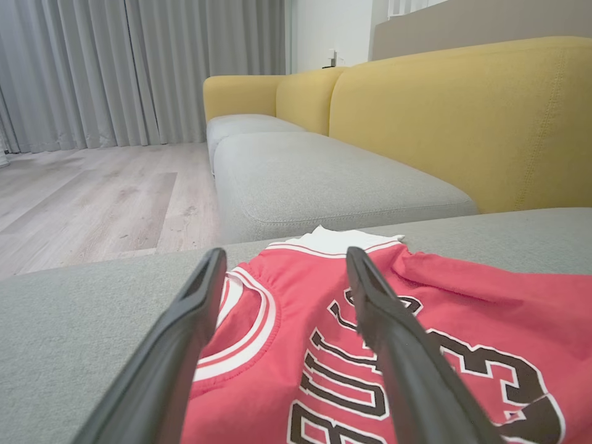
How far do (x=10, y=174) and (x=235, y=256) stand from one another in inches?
109.58

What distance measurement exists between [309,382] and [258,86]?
2704mm

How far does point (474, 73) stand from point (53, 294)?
3.079 ft

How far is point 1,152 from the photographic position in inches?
92.29

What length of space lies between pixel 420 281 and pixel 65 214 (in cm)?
173.7

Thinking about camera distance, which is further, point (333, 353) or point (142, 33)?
point (142, 33)

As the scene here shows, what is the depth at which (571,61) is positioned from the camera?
58.1 centimetres

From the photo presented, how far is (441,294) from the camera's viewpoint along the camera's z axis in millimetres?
259

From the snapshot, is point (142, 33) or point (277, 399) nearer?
point (277, 399)

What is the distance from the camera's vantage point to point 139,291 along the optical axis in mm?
295

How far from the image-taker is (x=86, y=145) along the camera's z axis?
10.184ft

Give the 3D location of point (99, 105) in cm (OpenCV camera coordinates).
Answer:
(-201.6, -120.4, 300.9)

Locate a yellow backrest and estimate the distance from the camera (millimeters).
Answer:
(483,116), 721 millimeters

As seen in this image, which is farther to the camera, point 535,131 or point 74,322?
point 535,131

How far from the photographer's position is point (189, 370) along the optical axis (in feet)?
0.223

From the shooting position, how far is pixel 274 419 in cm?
15.1

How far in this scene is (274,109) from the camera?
2652 millimetres

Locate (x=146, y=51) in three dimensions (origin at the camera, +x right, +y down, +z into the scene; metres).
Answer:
(-1.493, -1.706, 2.964)
